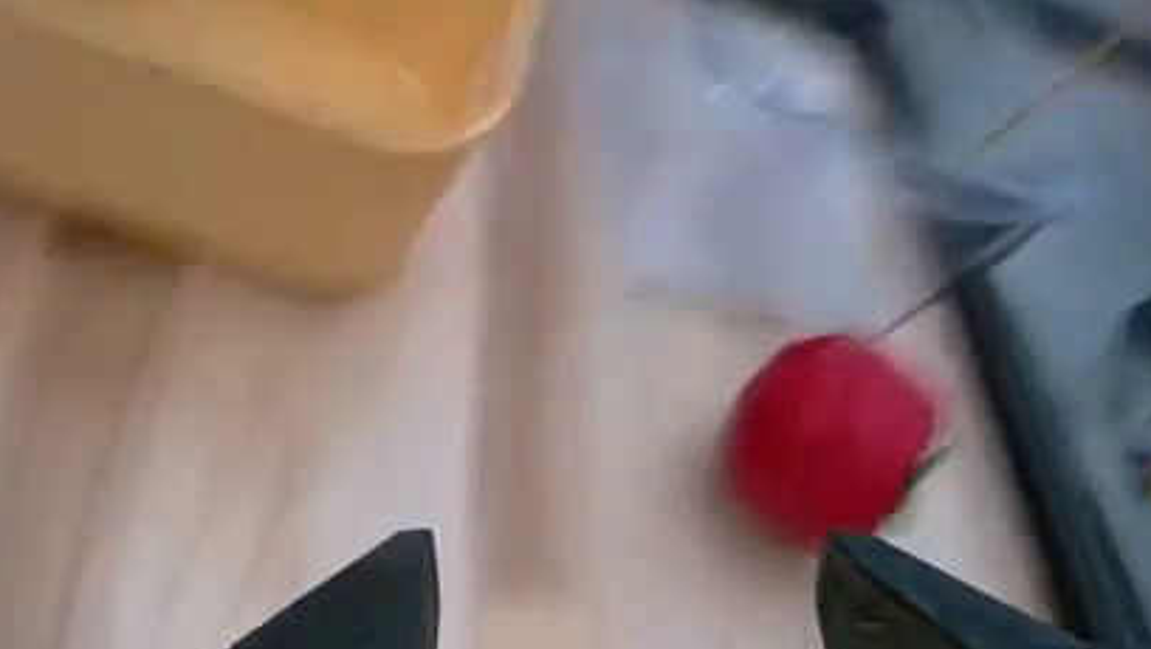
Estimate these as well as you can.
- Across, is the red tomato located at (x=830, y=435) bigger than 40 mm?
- Yes.
